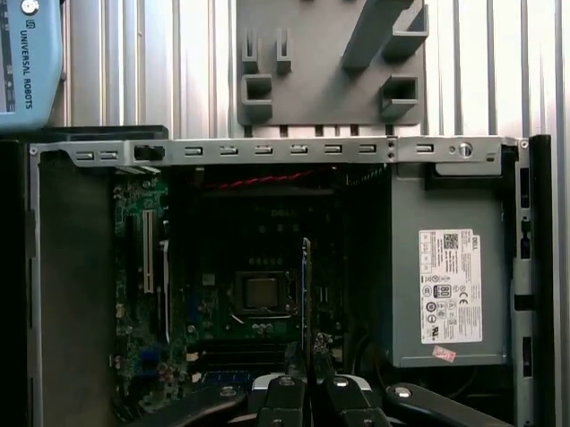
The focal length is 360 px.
Measure the straight-line distance from the main board at (133, 348) to the power supply at (446, 269). I need it in inches. Roughly is fine. Answer in a sentence.
Answer: The segment joining the main board at (133, 348) and the power supply at (446, 269) has a length of 13 inches.
From where this photo was taken, how far away is the main board at (133, 348), in inches? Roughly is fine. Answer in a sentence.
Answer: From where the picture was taken, the main board at (133, 348) is about 15 inches away.
What's the depth to the power supply at (446, 269), in inches? Roughly is fine. Answer in a sentence.
Answer: The camera is separated from the power supply at (446, 269) by 9 inches.
The point at (533, 166) and the processor socket at (261, 294): distance, in inches? Roughly is fine. Reply in plain English.
Answer: Straight-line distance, the point at (533, 166) to the processor socket at (261, 294): 10 inches.
How far away does the processor socket at (261, 294) sit from the point where this was shot, in inches? Roughly is fine. Tell me briefly.
Answer: The depth of the processor socket at (261, 294) is 15 inches.
